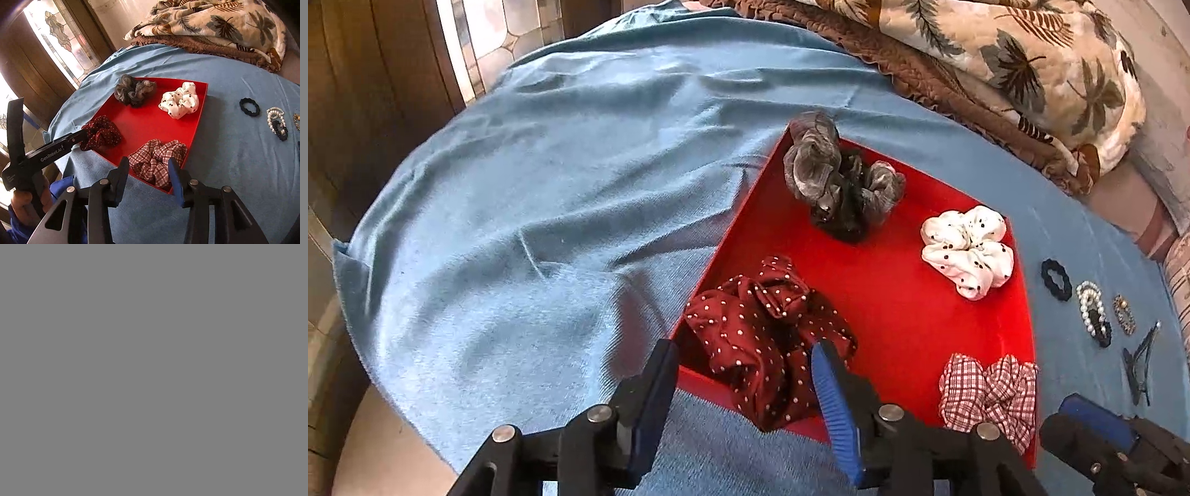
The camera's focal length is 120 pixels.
depth of pixel column 209, row 185 ... 6 inches
further back: pixel column 164, row 90 or the red tray located at column 150, row 122 ... pixel column 164, row 90
sensor-to-pixel column 226, row 105 distance ... 8 inches
nearer of the red plaid scrunchie located at column 157, row 156 and the grey scrunchie located at column 134, row 91 ... the red plaid scrunchie
the white dotted scrunchie located at column 180, row 103 depth value ... 9 inches
